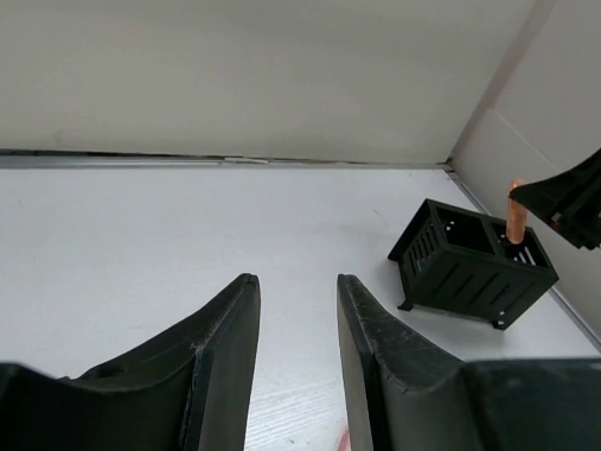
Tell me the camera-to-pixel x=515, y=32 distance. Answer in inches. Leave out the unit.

34.7

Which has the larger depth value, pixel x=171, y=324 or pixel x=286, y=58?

pixel x=286, y=58

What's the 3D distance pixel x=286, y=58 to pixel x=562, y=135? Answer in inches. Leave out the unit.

21.1

